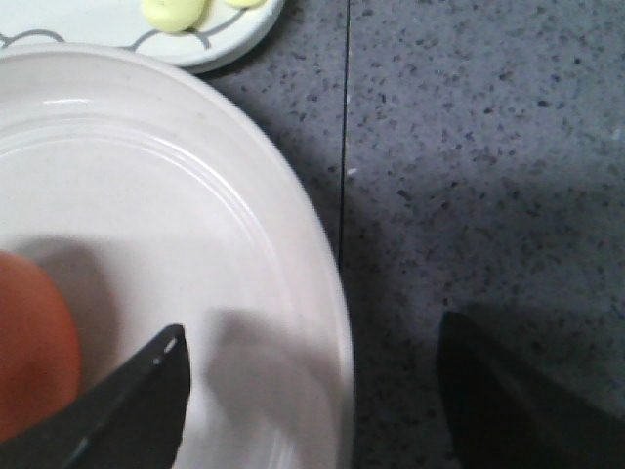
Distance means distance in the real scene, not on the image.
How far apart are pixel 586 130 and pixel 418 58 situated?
0.177 feet

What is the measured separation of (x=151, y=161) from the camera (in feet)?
0.51

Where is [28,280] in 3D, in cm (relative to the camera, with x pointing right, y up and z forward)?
(-7.4, -1.5, 12.4)

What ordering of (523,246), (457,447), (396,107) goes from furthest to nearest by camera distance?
1. (396,107)
2. (523,246)
3. (457,447)

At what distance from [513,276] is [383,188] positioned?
0.142 ft

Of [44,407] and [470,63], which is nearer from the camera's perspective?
[44,407]

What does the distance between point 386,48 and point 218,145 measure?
0.212 feet

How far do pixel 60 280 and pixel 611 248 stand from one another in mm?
159

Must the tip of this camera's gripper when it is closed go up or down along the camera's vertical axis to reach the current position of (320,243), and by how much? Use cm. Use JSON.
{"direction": "up", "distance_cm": 2.7}

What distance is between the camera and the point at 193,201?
14.7 centimetres

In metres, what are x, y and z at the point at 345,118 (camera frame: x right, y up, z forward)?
(0.009, 0.034, 0.153)

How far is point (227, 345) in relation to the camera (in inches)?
5.32

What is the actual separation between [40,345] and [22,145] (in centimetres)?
8.5

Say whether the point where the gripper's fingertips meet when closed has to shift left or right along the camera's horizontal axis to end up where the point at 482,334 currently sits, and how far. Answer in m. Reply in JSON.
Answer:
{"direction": "right", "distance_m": 0.035}

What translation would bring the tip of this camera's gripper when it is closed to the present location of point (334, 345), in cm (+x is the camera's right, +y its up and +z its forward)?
(0.4, 0.4, -0.8)

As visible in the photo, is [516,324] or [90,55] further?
[90,55]

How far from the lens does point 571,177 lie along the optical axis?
133 millimetres

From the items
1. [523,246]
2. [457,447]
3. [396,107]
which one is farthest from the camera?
[396,107]

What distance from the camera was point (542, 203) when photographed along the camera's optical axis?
0.434 ft

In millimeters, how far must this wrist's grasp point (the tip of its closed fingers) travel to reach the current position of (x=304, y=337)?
6

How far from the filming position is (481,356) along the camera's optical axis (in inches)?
3.62

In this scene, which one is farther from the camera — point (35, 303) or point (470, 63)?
point (470, 63)

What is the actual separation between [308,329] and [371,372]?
23 mm

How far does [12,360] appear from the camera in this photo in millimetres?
109

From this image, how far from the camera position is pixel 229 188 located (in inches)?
5.59

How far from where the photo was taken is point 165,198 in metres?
0.15

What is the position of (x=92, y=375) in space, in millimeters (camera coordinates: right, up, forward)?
(-64, -44, 139)
